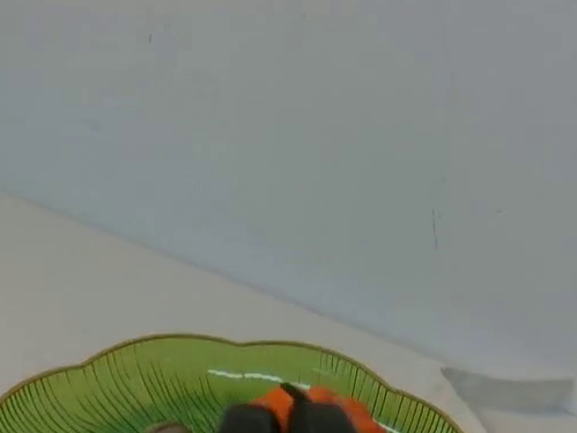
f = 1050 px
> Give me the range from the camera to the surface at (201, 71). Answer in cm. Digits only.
66.5
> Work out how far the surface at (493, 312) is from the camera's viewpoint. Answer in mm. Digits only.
617
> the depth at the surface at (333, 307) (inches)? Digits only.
26.6
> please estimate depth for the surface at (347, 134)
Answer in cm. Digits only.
62.4
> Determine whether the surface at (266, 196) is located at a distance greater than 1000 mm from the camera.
no
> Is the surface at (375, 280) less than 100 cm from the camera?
yes
